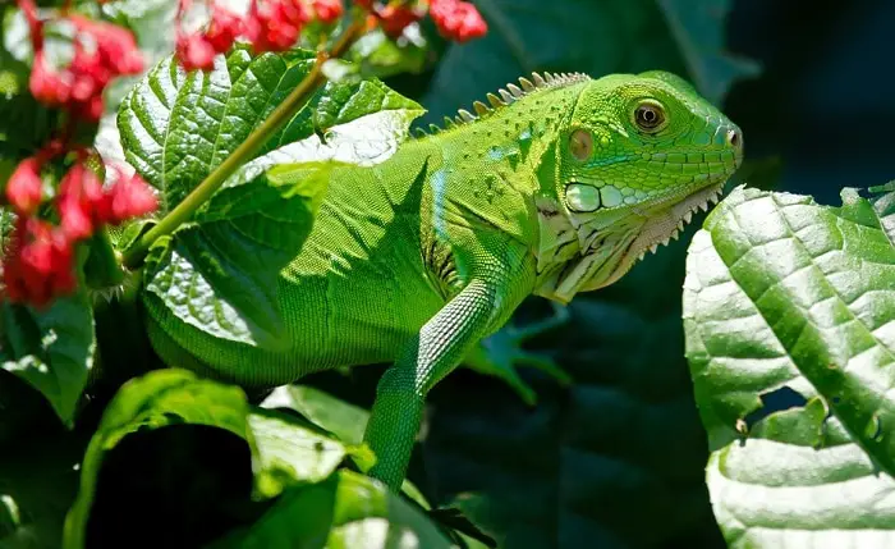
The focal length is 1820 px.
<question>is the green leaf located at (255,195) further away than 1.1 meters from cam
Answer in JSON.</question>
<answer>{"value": false}</answer>
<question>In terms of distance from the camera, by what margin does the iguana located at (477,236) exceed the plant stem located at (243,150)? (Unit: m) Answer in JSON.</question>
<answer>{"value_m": 0.118}</answer>
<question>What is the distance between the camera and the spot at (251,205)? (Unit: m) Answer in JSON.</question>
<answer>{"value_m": 0.485}</answer>
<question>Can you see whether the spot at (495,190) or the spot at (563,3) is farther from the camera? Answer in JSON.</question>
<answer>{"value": "spot at (563,3)"}</answer>
